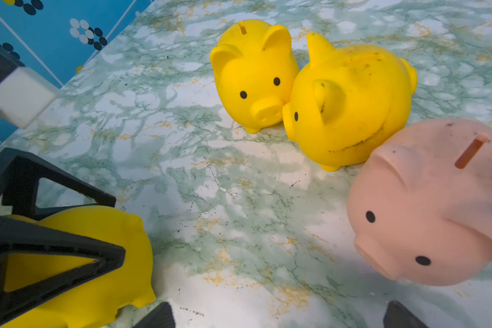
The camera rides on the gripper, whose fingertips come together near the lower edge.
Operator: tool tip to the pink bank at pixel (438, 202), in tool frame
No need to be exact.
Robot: Right 4 inches, then up 1 inch, then forward 2 inches.
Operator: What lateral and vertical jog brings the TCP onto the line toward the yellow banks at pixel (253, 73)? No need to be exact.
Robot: Left 1 inch, then up 3 inches.
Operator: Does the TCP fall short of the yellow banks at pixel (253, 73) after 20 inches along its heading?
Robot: Nope.
